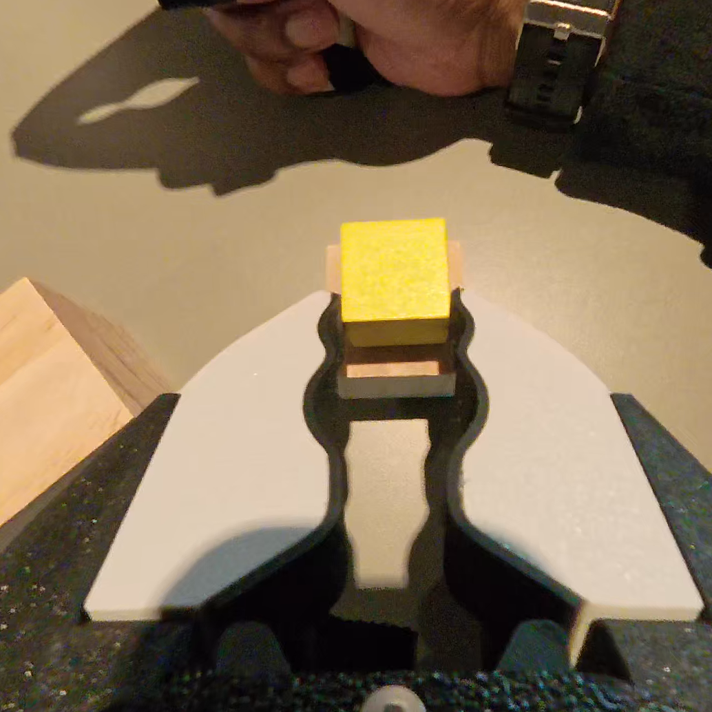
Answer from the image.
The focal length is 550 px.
(1) If I'm looking through this camera, how far away is the spot at pixel (147, 237), in m? Reply in plain English.
Solution: The spot at pixel (147, 237) has a depth from the camera of 0.209 metres.
(2) What distance is the spot at pixel (707, 398) from the camera at, in m? Reply in plain English.
Solution: From the lens, the spot at pixel (707, 398) is about 0.174 metres away.
(3) Is the spot at pixel (69, 303) less than 0.21 metres away from where the picture was taken? (Y/N)
Solution: Y
(4) Is the spot at pixel (351, 534) nearer the camera than the spot at pixel (385, 374) is? (Y/N)
Solution: N
(5) Straight-line distance, the spot at pixel (685, 429) to the spot at pixel (707, 398), in m? Reply in plain English.
Solution: The spot at pixel (685, 429) and the spot at pixel (707, 398) sit about 0.013 metres from each other.
(6) I'd like the distance from the camera to the spot at pixel (685, 429). [m] Reply in plain English.
Solution: The spot at pixel (685, 429) is at a depth of 0.172 metres.
(7) What's the depth to the spot at pixel (17, 58), in m? Reply in plain English.
Solution: Looking through the camera, the spot at pixel (17, 58) is about 0.234 metres away.
